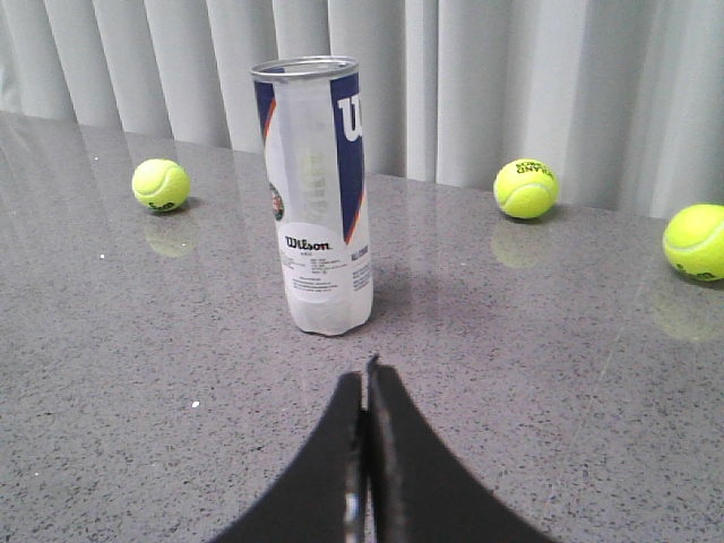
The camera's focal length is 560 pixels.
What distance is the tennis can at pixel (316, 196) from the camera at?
39.2cm

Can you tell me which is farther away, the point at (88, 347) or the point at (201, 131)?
the point at (201, 131)

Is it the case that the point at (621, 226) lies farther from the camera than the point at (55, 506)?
yes

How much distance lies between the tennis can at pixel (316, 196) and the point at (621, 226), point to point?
38.4cm

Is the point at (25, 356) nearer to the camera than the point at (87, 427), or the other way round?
the point at (87, 427)

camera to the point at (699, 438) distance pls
34.0cm

